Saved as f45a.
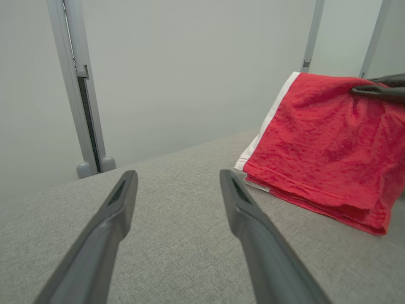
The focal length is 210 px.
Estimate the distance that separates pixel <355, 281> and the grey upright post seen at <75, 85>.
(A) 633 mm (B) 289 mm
A
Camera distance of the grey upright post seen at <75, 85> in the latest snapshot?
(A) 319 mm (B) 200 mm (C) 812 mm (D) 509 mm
D
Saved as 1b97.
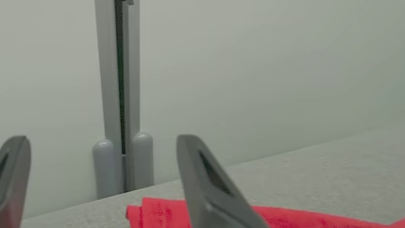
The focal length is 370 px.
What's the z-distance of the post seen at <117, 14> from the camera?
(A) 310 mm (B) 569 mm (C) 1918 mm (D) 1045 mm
B
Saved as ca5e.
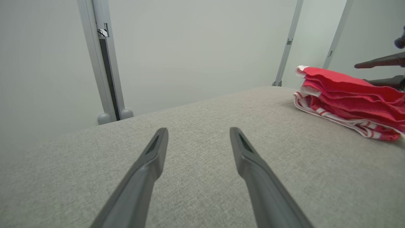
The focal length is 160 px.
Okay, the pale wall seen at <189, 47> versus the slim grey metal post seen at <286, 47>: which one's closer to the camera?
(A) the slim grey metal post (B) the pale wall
B
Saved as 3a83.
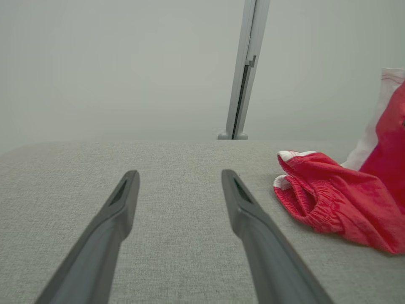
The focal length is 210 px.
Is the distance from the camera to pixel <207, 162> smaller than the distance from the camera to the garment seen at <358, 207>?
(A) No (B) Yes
A
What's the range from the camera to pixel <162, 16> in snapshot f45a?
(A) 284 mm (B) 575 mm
B
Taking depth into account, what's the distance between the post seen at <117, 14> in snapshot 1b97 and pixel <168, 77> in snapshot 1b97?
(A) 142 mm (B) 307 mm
A
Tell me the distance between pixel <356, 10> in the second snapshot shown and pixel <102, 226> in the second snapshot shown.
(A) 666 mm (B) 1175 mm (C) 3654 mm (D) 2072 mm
A
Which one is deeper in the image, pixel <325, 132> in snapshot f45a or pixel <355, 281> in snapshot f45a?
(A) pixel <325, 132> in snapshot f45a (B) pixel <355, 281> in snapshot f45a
A
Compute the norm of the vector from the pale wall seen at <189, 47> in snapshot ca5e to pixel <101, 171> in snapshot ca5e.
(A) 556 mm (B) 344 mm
A
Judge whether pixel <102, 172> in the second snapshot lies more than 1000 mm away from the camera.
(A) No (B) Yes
A
